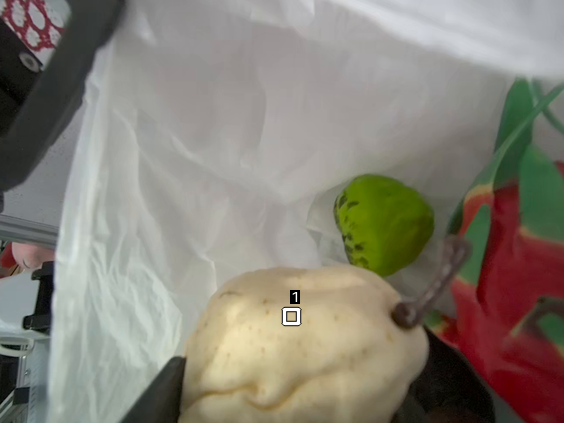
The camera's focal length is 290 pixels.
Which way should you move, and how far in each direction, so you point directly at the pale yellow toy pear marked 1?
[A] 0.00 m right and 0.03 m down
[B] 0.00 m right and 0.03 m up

[B] 0.00 m right and 0.03 m up

